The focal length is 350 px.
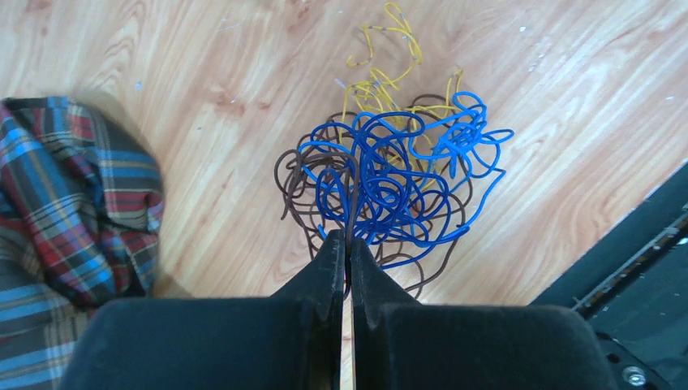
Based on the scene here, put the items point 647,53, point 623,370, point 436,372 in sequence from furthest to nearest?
1. point 623,370
2. point 647,53
3. point 436,372

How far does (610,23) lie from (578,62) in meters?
0.03

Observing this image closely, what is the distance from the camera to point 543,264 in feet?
0.86

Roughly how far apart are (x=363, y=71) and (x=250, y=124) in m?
0.10

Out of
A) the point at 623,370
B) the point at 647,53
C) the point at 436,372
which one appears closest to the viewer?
the point at 436,372

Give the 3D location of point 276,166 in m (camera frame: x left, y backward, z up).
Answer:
(0.059, -0.282, 0.026)

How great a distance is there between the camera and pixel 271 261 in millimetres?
304

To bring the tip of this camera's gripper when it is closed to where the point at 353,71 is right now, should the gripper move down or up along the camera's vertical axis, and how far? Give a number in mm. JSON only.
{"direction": "up", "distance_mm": 111}

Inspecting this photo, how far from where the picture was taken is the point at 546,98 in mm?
235

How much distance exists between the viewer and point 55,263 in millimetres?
268

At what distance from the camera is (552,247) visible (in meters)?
0.26

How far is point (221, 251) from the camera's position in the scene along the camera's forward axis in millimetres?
311

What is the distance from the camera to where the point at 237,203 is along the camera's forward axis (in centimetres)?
29.6

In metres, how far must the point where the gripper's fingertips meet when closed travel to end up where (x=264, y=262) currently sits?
0.18

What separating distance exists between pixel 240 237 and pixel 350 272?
222mm

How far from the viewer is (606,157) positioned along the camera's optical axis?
0.24 m

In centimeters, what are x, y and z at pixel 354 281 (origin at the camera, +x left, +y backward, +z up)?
(-0.1, -9.4, -2.2)

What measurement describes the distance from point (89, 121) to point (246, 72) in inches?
5.06

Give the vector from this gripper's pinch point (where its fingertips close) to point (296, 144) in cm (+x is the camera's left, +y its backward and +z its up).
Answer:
(4.1, -12.5, 6.1)

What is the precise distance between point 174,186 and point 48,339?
136 mm

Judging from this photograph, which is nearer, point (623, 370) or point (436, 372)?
point (436, 372)

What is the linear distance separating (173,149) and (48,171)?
0.291 ft

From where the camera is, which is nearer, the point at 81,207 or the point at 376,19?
the point at 376,19

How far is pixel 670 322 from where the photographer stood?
0.25 m

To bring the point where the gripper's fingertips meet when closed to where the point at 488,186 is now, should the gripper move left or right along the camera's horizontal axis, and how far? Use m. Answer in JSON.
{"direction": "right", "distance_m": 0.101}

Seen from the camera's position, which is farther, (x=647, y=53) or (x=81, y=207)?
(x=81, y=207)

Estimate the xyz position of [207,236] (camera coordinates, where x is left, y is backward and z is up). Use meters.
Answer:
(0.127, -0.310, -0.034)
